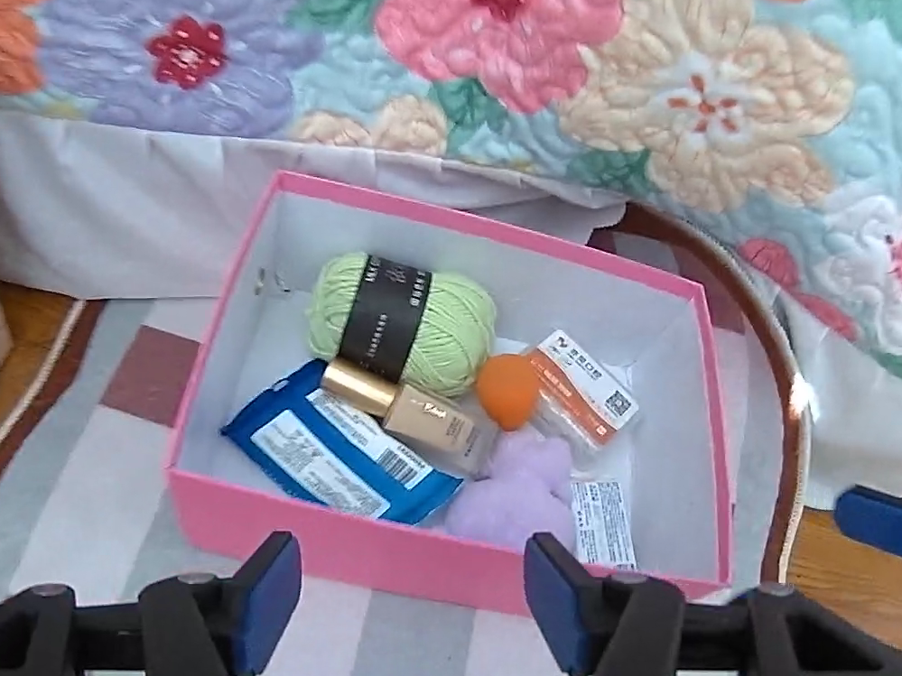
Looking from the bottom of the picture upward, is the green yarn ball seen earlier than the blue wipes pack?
no
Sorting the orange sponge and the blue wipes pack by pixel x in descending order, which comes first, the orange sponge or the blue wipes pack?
the orange sponge
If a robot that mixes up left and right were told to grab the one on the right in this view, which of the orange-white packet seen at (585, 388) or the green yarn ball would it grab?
the green yarn ball
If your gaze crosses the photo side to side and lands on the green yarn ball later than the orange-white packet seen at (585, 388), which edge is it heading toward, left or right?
left
